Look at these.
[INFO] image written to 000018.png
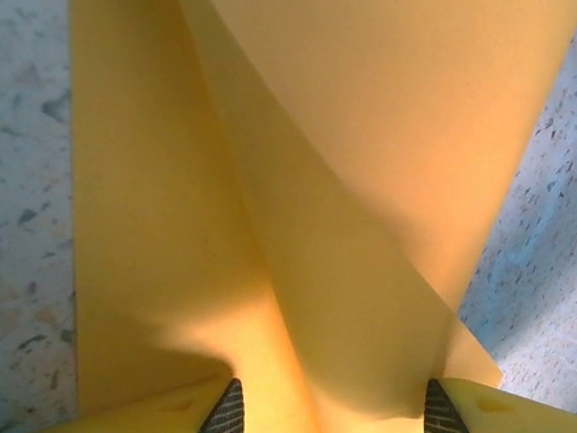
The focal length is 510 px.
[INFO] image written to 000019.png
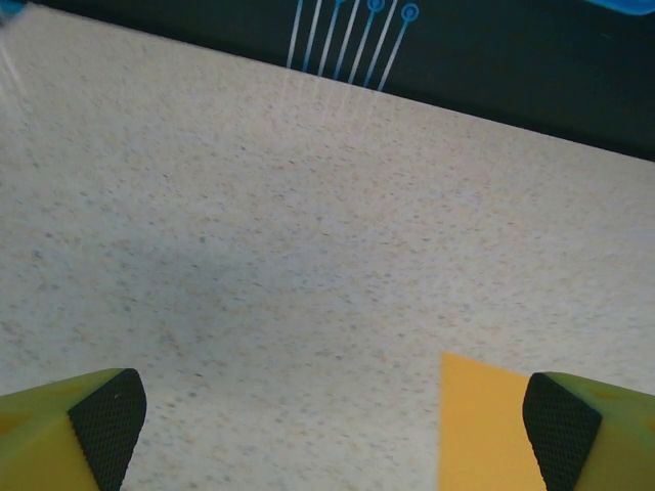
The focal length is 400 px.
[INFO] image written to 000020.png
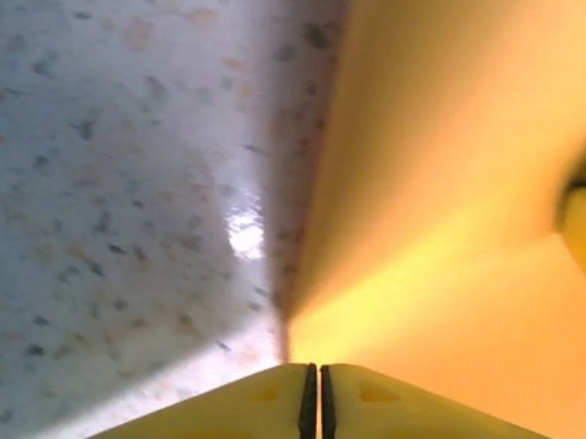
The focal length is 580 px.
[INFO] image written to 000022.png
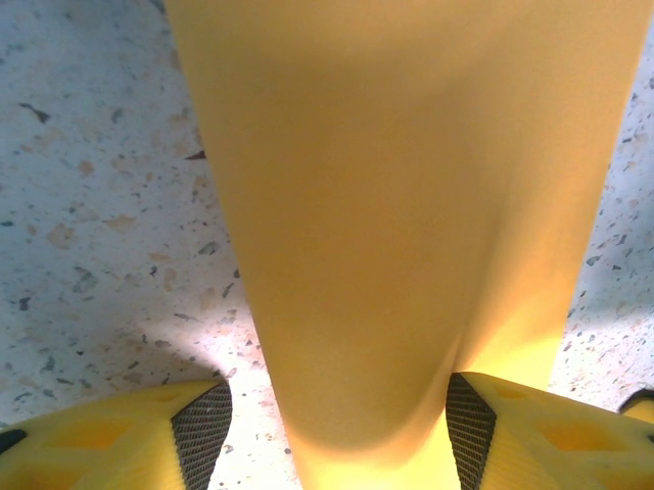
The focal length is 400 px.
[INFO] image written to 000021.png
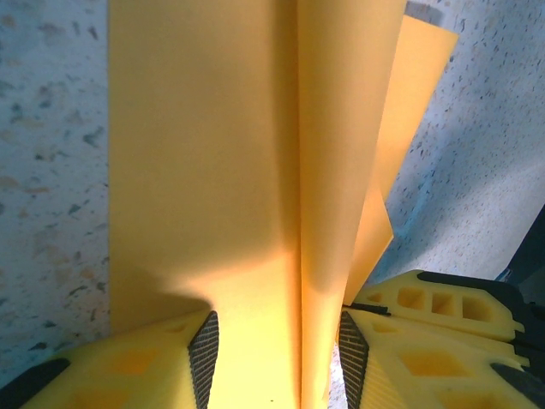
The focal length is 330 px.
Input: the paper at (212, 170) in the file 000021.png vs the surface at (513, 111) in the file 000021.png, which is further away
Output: the surface at (513, 111) in the file 000021.png
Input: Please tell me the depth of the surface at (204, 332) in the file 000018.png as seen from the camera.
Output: around 8.2 centimetres
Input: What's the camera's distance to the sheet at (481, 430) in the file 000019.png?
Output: around 26.3 centimetres
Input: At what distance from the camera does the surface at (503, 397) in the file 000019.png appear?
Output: around 28.0 centimetres
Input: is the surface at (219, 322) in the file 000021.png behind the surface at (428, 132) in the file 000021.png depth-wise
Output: no
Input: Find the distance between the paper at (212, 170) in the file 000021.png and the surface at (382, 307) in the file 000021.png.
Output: around 9.7 centimetres
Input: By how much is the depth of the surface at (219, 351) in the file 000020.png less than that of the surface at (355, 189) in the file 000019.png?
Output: 25.8 centimetres
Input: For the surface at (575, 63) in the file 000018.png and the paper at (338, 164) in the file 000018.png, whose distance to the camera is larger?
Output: the surface at (575, 63) in the file 000018.png
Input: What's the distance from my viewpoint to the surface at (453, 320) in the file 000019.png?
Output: around 30.7 centimetres
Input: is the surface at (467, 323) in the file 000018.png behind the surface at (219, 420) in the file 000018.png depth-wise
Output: yes
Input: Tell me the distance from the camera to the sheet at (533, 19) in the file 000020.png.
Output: around 10.5 centimetres
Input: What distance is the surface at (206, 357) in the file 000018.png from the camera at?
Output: around 8.5 centimetres
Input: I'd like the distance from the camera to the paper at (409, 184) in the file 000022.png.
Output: around 7.6 centimetres
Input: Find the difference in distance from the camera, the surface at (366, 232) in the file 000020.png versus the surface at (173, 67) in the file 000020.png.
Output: around 2.9 centimetres
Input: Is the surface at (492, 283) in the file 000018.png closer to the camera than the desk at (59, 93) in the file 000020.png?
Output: no
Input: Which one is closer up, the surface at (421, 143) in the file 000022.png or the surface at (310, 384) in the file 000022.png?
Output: the surface at (421, 143) in the file 000022.png
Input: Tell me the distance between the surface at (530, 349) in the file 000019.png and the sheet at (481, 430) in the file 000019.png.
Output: around 8.4 centimetres
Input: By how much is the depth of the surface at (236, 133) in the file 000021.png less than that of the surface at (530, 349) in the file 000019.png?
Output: 23.9 centimetres
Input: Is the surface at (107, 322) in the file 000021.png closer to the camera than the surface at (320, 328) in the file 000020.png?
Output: yes
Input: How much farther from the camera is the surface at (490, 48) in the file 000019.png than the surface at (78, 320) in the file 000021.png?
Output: 37.4 centimetres
